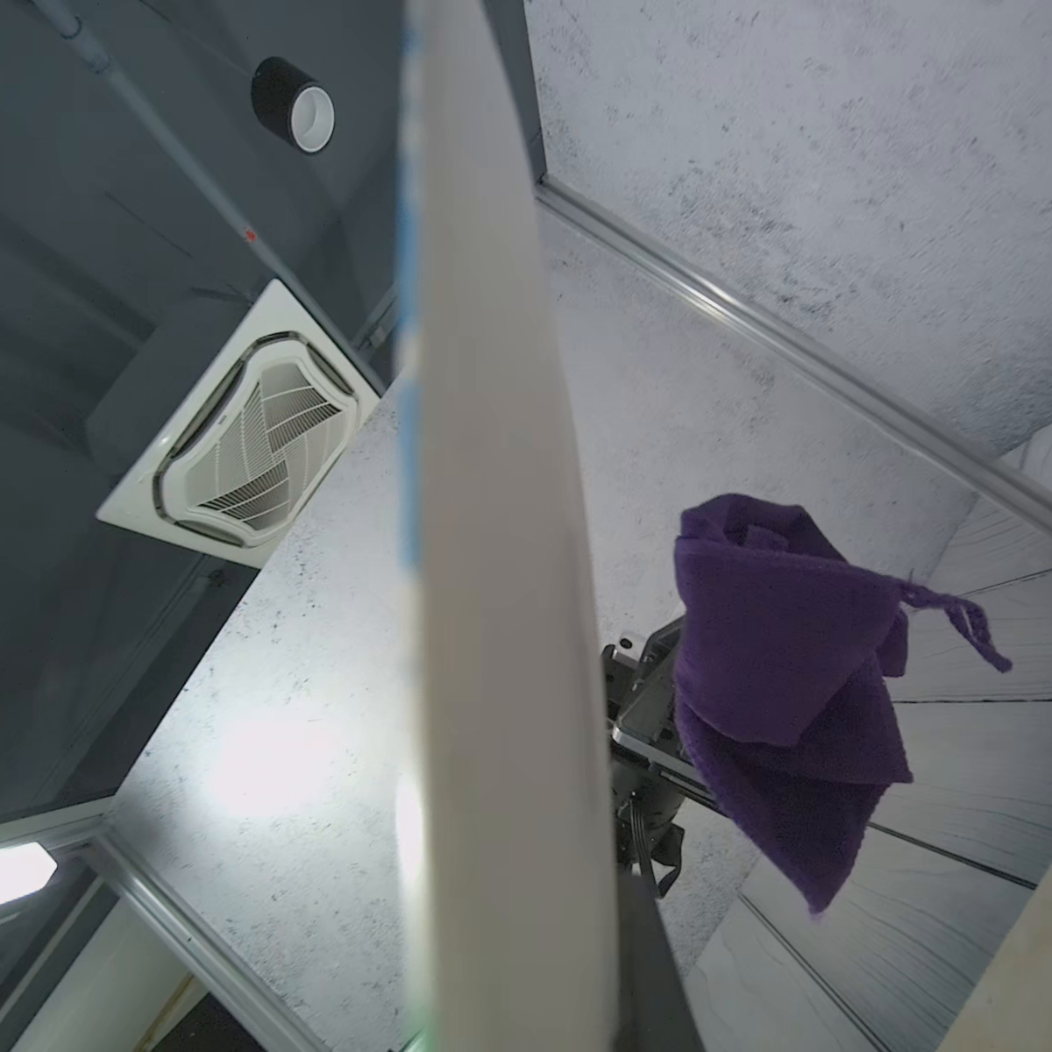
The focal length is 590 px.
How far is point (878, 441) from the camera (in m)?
0.716
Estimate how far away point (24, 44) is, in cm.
143.7
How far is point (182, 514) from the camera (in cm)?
182.4
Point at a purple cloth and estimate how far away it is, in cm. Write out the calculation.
Position in the image: (796, 633)
Edge pixels: (680, 595), (908, 769)
Apparent size = sqrt((908 - 680)^2 + (769 - 595)^2) = 287 px
Physical size: about 11.7 cm
Depth = focal length * physical size / apparent size = 590 * 11.7 / 287 = 24.1 cm
